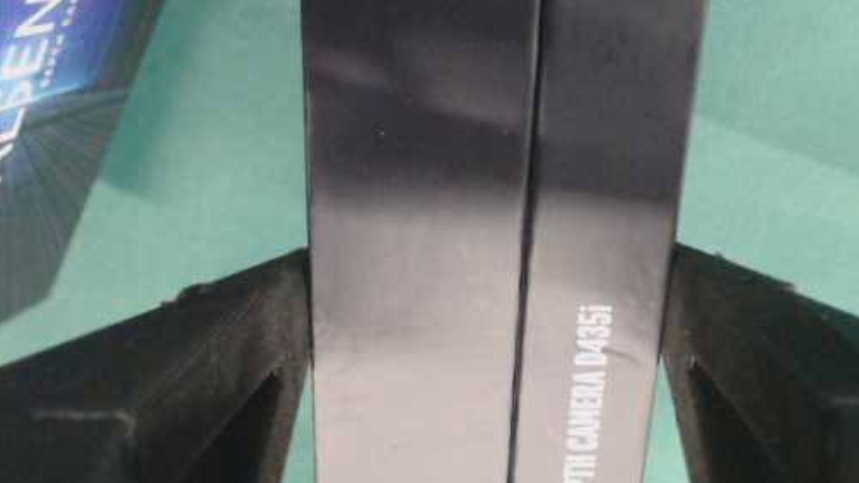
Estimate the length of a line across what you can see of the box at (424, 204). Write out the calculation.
Actual size: about 2.7 cm
Opposite edges: (311, 204), (525, 204)
Size in the image = 525 - 311 = 214 px
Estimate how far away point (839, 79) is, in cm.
27.8
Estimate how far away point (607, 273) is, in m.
0.145
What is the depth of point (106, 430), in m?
0.092
